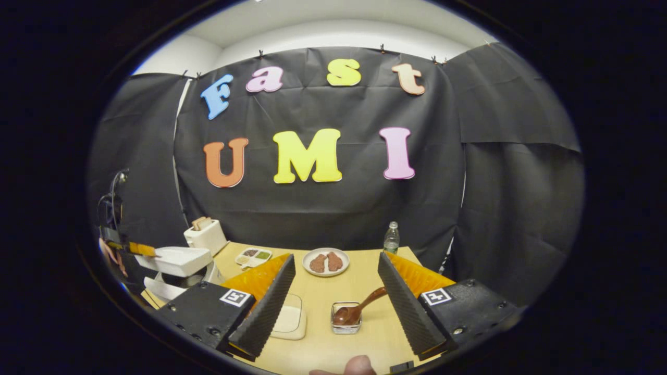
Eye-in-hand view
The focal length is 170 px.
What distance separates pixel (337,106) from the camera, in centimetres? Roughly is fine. roughly 79 centimetres
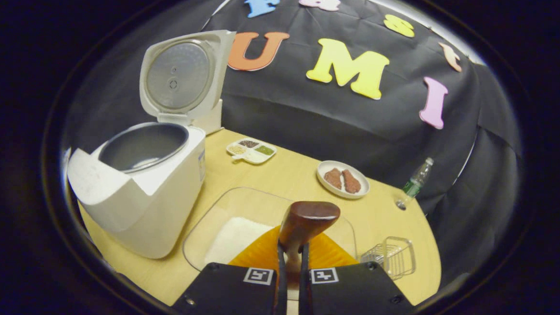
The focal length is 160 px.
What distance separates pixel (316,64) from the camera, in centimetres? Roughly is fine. roughly 57 centimetres
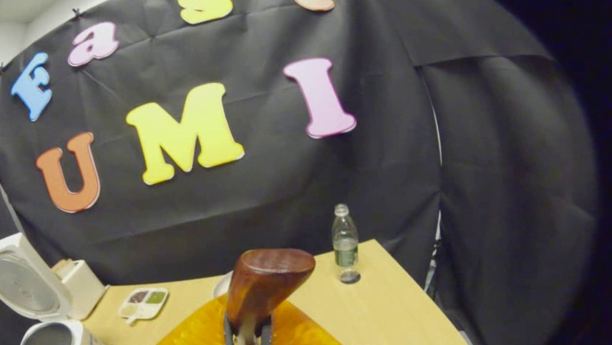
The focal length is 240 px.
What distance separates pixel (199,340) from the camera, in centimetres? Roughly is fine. roughly 7 centimetres
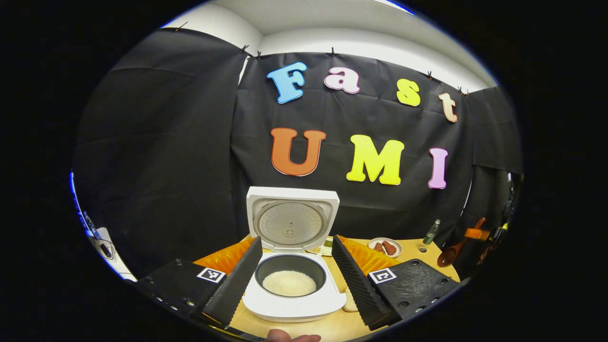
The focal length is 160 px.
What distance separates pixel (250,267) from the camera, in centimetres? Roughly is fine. roughly 10 centimetres
